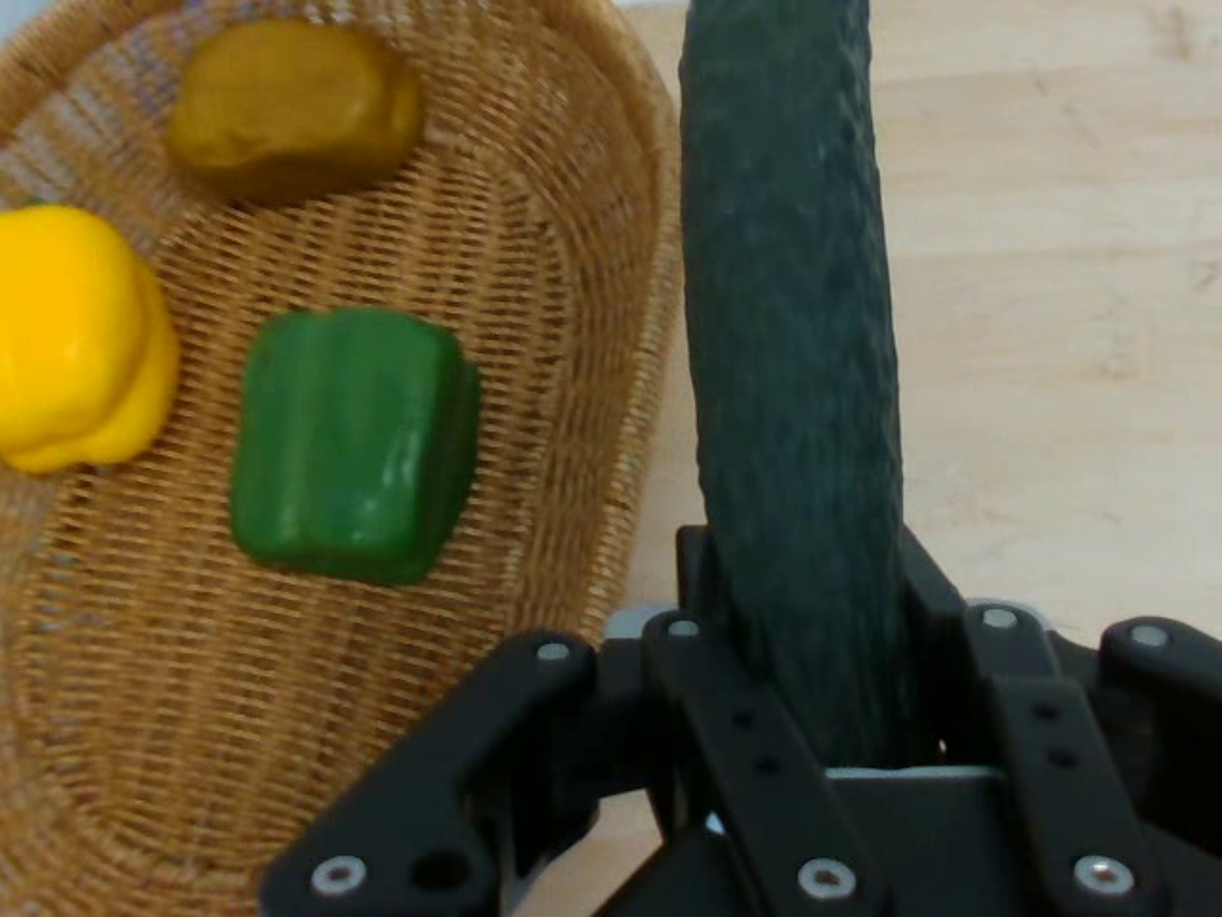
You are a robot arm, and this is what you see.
the green pepper at (354, 449)_width (centimeters): 7.4
nearer the camera, the green pepper at (354, 449) or the cucumber: cucumber
est. distance the basket at (575, 230) to the cucumber at (793, 365) (centimeters): 26.3
the yellow pepper at (67, 344)/the basket farther from lens: basket
